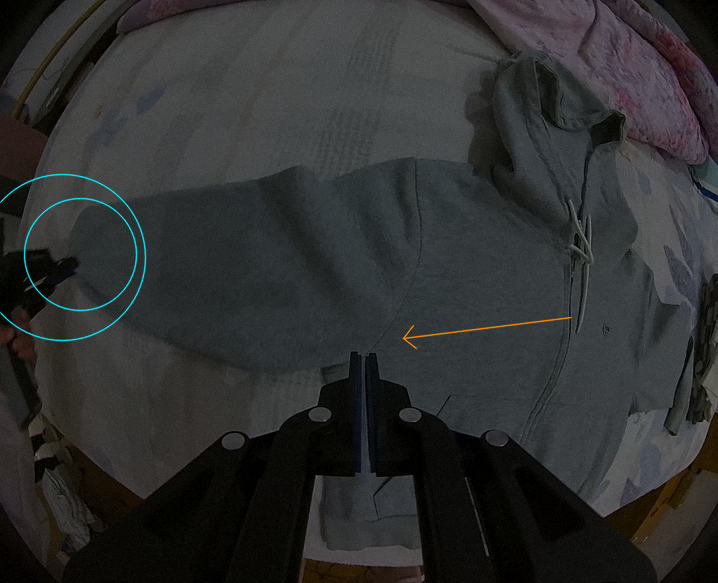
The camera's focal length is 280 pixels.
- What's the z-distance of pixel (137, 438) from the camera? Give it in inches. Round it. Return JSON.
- {"estimate_in": 8}
